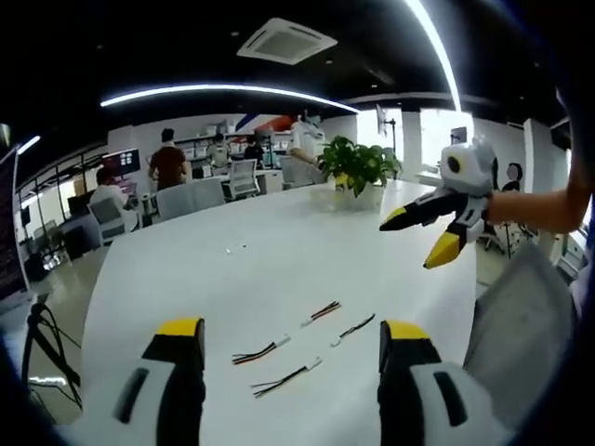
Question: Seen from the camera, which is farther off, the potted plant or the point at (237, 382)?
Answer: potted plant

Question: the depth at the point at (206, 334) in millimetres? Number only.
Answer: 264

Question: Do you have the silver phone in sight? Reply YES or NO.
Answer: NO.

Question: Need depth of the point at (173, 223) from the camera. I need it in millimetres. Number only.
Answer: 842

